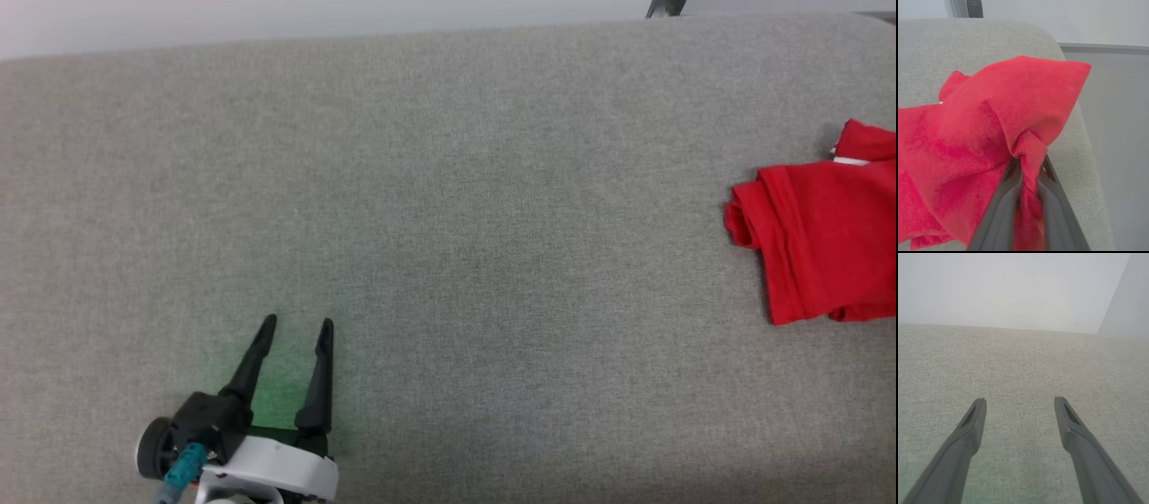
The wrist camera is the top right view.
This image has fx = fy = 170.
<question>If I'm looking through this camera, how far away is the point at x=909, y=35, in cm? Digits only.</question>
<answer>28.3</answer>
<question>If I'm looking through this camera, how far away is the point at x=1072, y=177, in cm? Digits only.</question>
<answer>21.7</answer>
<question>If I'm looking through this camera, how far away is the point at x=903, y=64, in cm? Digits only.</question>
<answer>25.2</answer>
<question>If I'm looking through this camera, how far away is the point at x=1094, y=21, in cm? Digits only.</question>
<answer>69.2</answer>
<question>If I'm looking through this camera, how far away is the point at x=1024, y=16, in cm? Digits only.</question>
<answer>60.9</answer>
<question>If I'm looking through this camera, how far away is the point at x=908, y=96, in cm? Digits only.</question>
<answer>23.2</answer>
